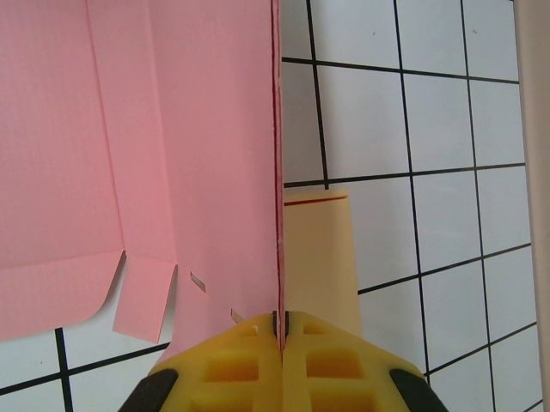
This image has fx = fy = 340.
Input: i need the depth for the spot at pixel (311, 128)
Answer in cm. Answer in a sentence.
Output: From the viewpoint of this photo, the spot at pixel (311, 128) is 27.9 cm away.
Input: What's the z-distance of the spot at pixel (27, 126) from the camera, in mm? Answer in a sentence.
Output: In this image, the depth of the spot at pixel (27, 126) is roughly 182 mm.
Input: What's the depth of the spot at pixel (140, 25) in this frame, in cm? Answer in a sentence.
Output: The spot at pixel (140, 25) sits 17.6 cm from the camera.
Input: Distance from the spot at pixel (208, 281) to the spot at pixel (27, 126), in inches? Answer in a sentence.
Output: The distance from the spot at pixel (27, 126) to the spot at pixel (208, 281) is 5.2 in.
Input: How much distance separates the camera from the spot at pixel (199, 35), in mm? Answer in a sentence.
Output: Measured from the camera, the spot at pixel (199, 35) is 121 mm away.
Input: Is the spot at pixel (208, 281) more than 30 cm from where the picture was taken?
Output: no
